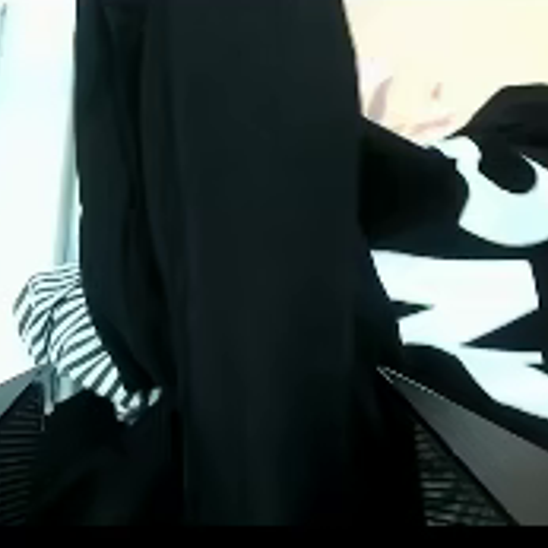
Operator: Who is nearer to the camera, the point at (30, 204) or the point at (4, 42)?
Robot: Pretty sure it's the point at (30, 204).
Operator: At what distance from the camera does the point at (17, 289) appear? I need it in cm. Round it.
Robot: I'd say 49 centimetres.
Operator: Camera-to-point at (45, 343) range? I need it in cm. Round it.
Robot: About 43 centimetres from the camera.
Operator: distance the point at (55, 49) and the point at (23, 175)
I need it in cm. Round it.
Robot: Best guess: 16 centimetres.
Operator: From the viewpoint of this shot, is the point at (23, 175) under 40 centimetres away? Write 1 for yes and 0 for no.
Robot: 0
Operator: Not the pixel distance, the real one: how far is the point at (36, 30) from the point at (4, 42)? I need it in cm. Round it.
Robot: My estimate is 3 centimetres.
